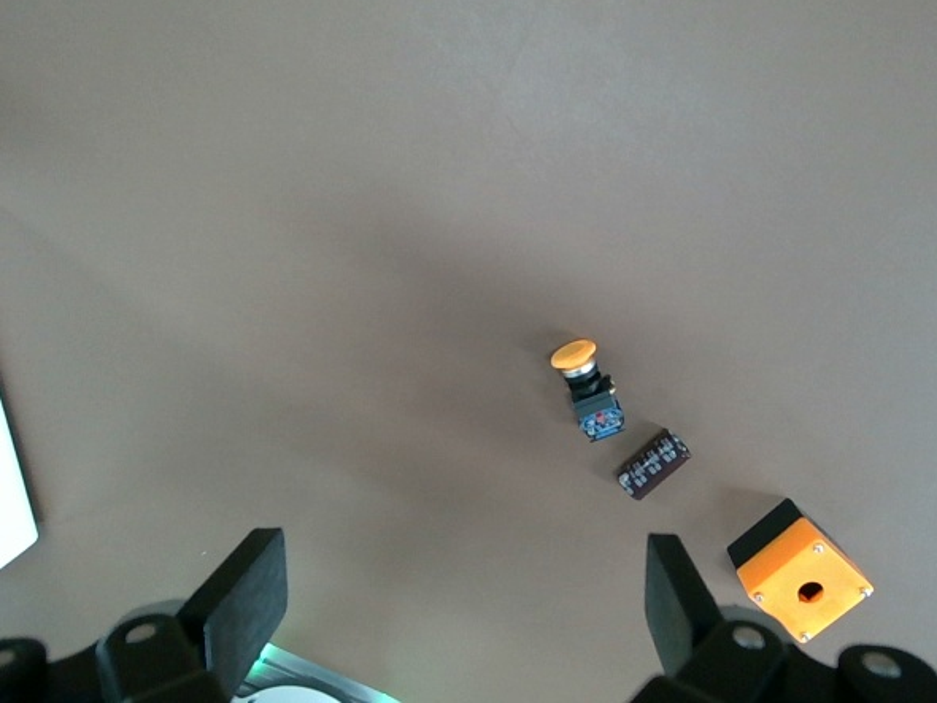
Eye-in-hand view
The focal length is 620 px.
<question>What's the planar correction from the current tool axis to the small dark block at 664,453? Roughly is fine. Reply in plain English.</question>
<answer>The alignment correction needed for the small dark block at 664,453 in the gripper's own frame is 14cm right and 9cm down.</answer>
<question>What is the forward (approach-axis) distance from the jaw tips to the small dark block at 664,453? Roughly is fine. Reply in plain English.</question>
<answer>The approach depth from the fingertips to the small dark block at 664,453 is about 35cm.</answer>
